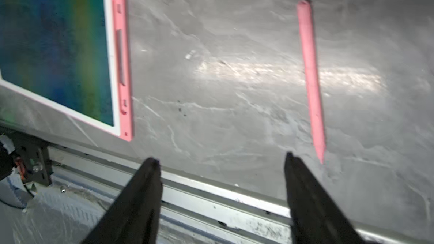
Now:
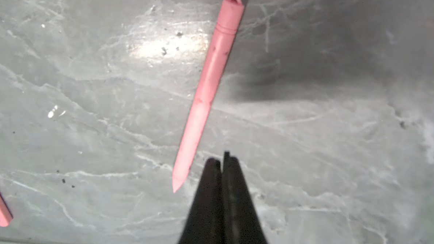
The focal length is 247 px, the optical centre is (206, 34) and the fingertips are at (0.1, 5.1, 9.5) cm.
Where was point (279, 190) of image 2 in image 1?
[339, 138]
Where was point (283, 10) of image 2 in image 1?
out of view
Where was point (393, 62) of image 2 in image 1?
[433, 39]
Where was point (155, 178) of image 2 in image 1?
[245, 116]
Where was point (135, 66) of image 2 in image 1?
[253, 27]
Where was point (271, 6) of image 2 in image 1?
out of view
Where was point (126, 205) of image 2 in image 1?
[218, 137]
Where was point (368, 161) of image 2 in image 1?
[413, 120]
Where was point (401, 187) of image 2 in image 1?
out of view
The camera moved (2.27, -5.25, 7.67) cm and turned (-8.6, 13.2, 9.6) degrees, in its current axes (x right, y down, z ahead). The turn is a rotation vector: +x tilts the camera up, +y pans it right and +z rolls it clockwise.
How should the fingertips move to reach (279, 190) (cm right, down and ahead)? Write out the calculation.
Match in image 1: (339, 138)
Lens distortion: small
Without the rotation = (339, 138) rotated by (8.6, -13.2, -9.6) degrees = (279, 74)
Shift in y = 74 - 190 = -116 px
Pixels from centre = 74 - 34 = 40 px
Depth = (focal length * move down - pixels from centre * move ahead) / shift = (247 * (-5.25) - 40 * 7.67) / (-116) = (-1296.75 - 306.8) / (-116) = -1603.55 / (-116) = 13.8 cm
Right of the camera ~ 4.1 cm
Down from the camera ~ 8.1 cm
Offset = (right, down, depth) - fingertips = (4.1, 8.1, 13.8) - (0.1, 5.1, 9.5) = (4.0, 3.0, 4.3) cm
If I closed now, would that point be between the fingertips? no
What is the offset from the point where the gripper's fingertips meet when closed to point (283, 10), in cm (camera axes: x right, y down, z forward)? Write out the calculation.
Match in image 1: out of view, so can't triangulate
Estimated depth ~ 9.9 cm
Right of the camera = (x - centre x) * depth / focal length = (283 - 206) * 9.9 / 247 = 3.1 cm
Down from the camera = (y - centre y) * depth / focal length = (10 - 34) * 9.9 / 247 = -1.0 cm
Offset = (right, down, depth) - fingertips = (3.1, -1.0, 9.9) - (0.1, 5.1, 9.5) = (3.0, -6.1, 0.4) cm
If I closed now, would that point be between the fingertips? no
